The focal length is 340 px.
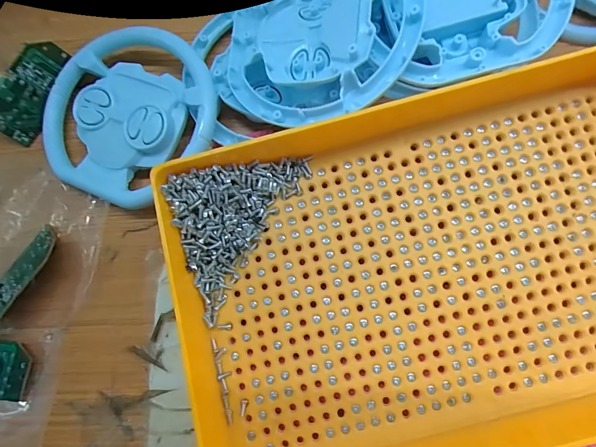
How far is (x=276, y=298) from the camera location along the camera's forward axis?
0.164m

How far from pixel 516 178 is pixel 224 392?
0.173 meters

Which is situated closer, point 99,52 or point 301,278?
point 301,278

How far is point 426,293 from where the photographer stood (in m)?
0.159

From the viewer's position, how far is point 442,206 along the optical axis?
16.5cm

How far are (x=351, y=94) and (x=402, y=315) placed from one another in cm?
10.9

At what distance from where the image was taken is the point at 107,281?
7.44 inches

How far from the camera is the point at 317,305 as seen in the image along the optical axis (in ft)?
0.530

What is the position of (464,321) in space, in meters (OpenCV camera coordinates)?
(0.077, 0.045, 0.156)

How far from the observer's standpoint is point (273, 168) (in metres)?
0.169

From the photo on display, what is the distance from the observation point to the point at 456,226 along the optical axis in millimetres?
163

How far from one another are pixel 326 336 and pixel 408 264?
0.052 meters

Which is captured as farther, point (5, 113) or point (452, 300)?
point (5, 113)

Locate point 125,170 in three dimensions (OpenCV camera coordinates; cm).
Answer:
(-9.7, -3.0, 18.9)

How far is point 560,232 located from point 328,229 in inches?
4.30

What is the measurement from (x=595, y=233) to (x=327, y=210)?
126mm

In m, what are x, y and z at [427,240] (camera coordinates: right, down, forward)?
(0.063, 0.008, 0.163)

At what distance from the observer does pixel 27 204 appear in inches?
8.02

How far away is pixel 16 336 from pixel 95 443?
73mm

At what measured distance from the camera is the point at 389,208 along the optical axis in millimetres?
168

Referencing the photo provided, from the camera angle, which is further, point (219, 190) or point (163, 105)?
point (163, 105)
